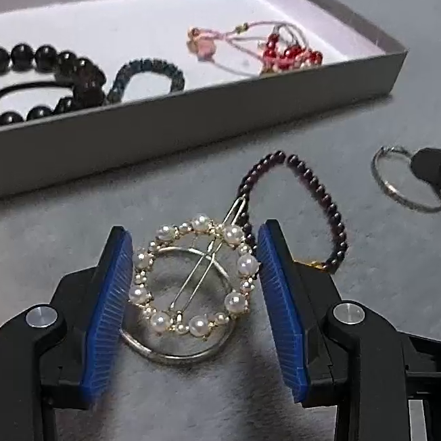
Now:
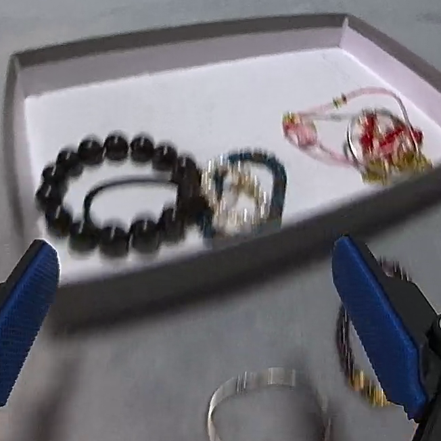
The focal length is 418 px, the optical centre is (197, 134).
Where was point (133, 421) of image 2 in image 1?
[28, 293]
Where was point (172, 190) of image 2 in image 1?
[71, 88]
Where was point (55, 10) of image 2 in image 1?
out of view
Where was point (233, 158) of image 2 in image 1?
[134, 65]
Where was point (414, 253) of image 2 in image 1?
[316, 150]
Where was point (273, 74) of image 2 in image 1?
[178, 5]
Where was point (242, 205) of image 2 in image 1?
hidden
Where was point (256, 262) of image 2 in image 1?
[151, 140]
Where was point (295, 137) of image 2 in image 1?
[196, 51]
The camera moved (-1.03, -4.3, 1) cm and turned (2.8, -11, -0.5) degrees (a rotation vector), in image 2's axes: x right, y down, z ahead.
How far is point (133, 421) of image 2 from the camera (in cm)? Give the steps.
Same point in image 1: (28, 293)
Lens distortion: too large to triangulate
Estimated depth ≈ 12.3 cm
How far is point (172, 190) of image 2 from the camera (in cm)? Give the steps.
Same point in image 1: (71, 88)
Lens distortion: small
With the camera's turn undone = (71, 88) rotated by (-2.8, 11, 0.5) degrees = (155, 109)
Shift in y = 109 - 190 = -81 px
Pixels from centre = 109 - 134 = -25 px
Depth = (focal length · move down - pixels from centre · move ahead) / shift = (418 · (-4.3) - (-25) · 1) / (-81) = (-1797.4 - (-25)) / (-81) = -1772.4 / (-81) = 21.9 cm
